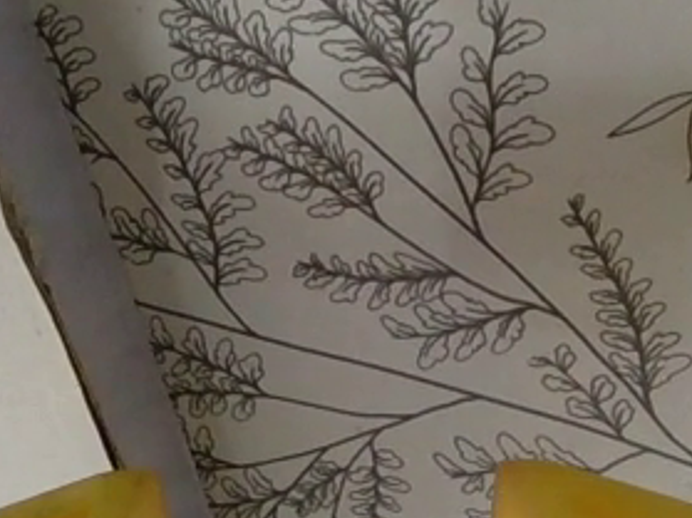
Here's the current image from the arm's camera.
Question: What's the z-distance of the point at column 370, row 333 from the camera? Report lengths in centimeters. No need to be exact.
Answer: 11 cm

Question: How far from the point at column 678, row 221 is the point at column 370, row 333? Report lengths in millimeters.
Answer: 36 mm

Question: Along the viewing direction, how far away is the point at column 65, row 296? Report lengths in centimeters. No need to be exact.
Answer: 11 cm

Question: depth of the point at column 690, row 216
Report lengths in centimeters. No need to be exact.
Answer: 10 cm

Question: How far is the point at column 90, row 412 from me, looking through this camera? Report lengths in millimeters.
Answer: 114 mm

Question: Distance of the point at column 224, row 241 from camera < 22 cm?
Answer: Yes

